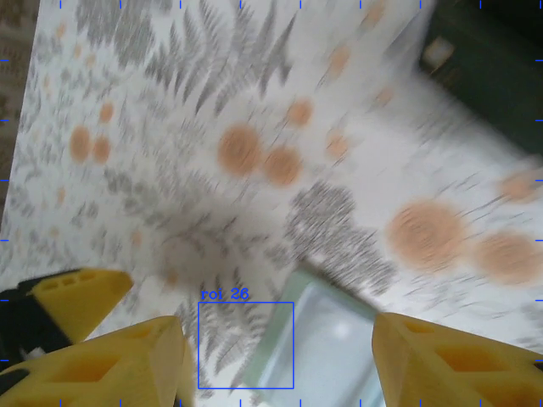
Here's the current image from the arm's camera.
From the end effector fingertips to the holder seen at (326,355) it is 146 mm.
